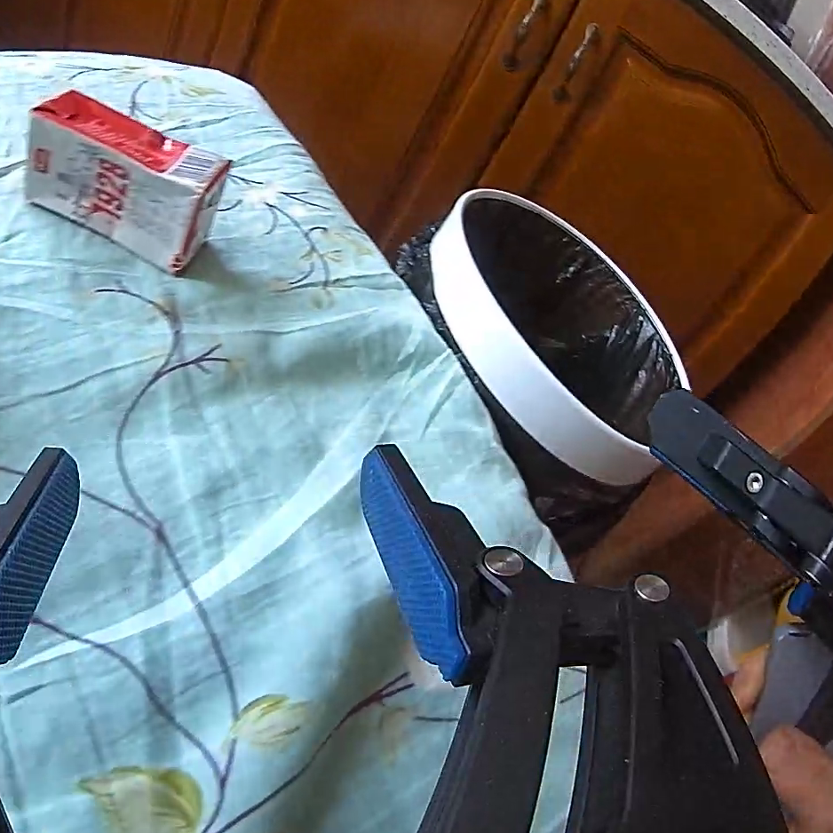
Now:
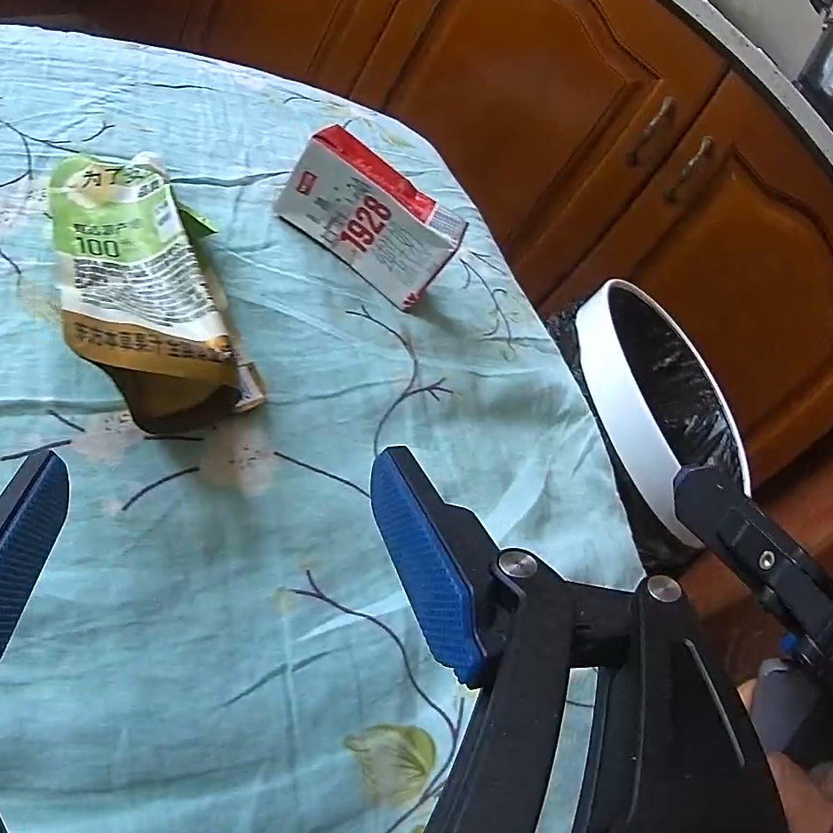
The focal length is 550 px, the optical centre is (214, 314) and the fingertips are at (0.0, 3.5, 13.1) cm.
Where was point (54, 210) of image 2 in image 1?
out of view
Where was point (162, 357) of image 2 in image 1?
out of view
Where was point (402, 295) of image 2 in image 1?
[168, 258]
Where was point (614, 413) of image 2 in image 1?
[479, 345]
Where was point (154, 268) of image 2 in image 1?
out of view
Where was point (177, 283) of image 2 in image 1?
out of view
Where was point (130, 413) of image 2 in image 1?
out of view
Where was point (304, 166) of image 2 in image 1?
[35, 143]
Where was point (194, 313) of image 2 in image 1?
out of view
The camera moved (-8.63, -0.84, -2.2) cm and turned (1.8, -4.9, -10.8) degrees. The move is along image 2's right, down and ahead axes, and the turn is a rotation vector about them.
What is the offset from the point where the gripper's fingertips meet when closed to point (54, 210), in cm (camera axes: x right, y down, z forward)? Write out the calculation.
Match in image 1: out of view, so can't triangulate
Depth by eye ≈ 19.4 cm
Right of the camera ≈ -5.9 cm
Down from the camera ≈ -3.8 cm
From the fingertips = (right, down, depth) - fingertips = (-5.9, -3.8, 19.4) - (0.0, 3.5, 13.1) = (-5.9, -7.3, 6.3) cm
Is that point where the fingertips would close? no
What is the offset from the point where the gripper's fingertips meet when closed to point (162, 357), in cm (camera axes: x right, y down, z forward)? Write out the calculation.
Match in image 1: out of view, so can't triangulate
Depth by eye ≈ 14.9 cm
Right of the camera = (x - centre x) · depth / focal length = (162 - 214) · 14.9 / 550 = -1.4 cm
Down from the camera = (y - centre y) · depth / focal length = (357 - 314) · 14.9 / 550 = 1.2 cm
From the fingertips = (right, down, depth) - fingertips = (-1.4, 1.2, 14.9) - (0.0, 3.5, 13.1) = (-1.4, -2.3, 1.8) cm
Is that point where the fingertips would close? no
